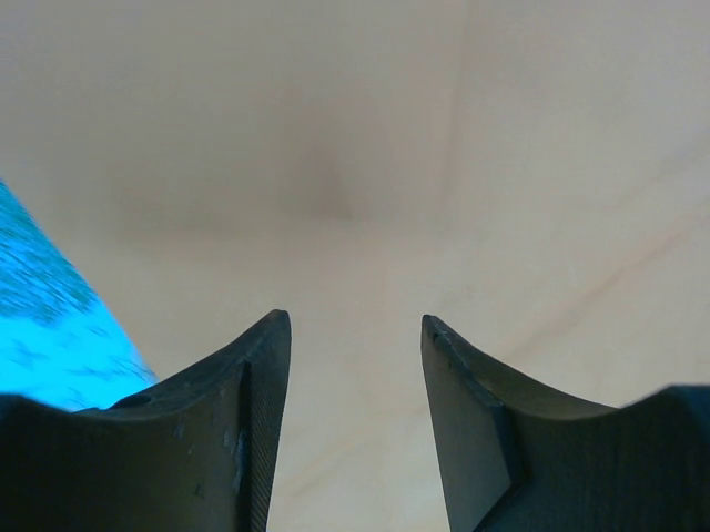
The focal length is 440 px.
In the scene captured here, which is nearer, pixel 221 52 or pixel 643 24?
pixel 221 52

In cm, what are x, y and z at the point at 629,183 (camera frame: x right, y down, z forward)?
(14.1, -4.2, 21.7)

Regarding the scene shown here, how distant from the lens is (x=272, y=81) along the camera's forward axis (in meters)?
0.18

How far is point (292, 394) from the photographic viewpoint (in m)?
0.20

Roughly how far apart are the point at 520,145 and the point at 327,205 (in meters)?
0.10

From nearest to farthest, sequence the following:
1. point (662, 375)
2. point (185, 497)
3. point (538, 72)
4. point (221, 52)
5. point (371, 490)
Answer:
1. point (185, 497)
2. point (221, 52)
3. point (538, 72)
4. point (371, 490)
5. point (662, 375)

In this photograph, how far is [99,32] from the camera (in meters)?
0.16

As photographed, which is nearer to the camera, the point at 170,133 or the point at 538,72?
the point at 170,133

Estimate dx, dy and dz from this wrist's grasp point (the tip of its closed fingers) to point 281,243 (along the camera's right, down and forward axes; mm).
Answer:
(-31, -29, 39)

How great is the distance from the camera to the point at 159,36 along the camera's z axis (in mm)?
165

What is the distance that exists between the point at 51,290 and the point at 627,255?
0.887 feet

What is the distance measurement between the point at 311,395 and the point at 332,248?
0.228 feet

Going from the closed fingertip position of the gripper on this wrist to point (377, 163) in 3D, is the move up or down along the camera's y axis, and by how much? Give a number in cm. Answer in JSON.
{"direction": "up", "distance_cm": 6.4}

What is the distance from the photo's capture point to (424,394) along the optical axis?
0.705 ft

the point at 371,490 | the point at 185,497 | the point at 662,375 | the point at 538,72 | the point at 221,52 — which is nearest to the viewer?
the point at 185,497

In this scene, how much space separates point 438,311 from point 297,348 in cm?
6.9

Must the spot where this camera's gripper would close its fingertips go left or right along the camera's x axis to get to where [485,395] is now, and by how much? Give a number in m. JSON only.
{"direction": "right", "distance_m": 0.023}

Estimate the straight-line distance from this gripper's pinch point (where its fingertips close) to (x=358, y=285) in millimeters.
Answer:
50

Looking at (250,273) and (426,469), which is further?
(426,469)

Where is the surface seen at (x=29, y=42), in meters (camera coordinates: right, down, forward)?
(-0.117, -0.082, 0.157)

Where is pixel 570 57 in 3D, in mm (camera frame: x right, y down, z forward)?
(102, -97, 199)

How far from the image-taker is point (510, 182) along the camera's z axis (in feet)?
0.67

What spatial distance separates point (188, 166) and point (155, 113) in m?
0.02

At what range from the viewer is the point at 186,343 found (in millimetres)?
187

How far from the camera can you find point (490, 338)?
0.712 ft

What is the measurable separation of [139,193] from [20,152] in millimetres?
44

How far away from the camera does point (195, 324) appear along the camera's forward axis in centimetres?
18.7
